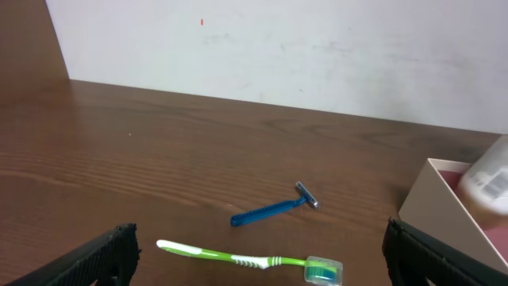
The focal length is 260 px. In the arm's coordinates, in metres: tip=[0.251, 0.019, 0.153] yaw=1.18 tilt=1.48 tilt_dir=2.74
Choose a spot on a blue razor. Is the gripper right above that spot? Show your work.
Blue razor: at (259, 214)
Spot straight below the gripper: below the image
Gap right in the image ~ 0.023 m
Gap up in the image ~ 0.161 m
Image right, in the arm's axes = (cos(yaw), sin(yaw)) = (cos(1.18), sin(1.18)) = (0.381, 0.925)
Image up, in the arm's axes = (-sin(yaw), cos(yaw)) = (-0.925, 0.381)
Move = gap right * image right + gap up * image up = 0.023 * (0.381, 0.925) + 0.161 * (-0.925, 0.381) = (-0.140, 0.083) m
Target = tip + move = (0.251, 0.019) + (-0.140, 0.083) = (0.111, 0.102) m
Distance to move = sqrt((-0.140)**2 + 0.083**2) = 0.163 m
Lined up (within 0.02 m)? 0.163 >= 0.02, so no
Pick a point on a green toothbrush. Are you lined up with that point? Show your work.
Green toothbrush: at (323, 269)
Spot straight below the gripper: below the image
Gap right in the image ~ 0.084 m
Gap up in the image ~ 0.088 m
Image right, in the arm's axes = (cos(yaw), sin(yaw)) = (cos(1.18), sin(1.18)) = (0.381, 0.925)
Image up, in the arm's axes = (-sin(yaw), cos(yaw)) = (-0.925, 0.381)
Move = gap right * image right + gap up * image up = 0.084 * (0.381, 0.925) + 0.088 * (-0.925, 0.381) = (-0.049, 0.111) m
Target = tip + move = (0.251, 0.019) + (-0.049, 0.111) = (0.202, 0.130) m
Distance to move = sqrt((-0.049)**2 + 0.111**2) = 0.121 m
Lined up (within 0.02 m)? 0.121 >= 0.02, so no
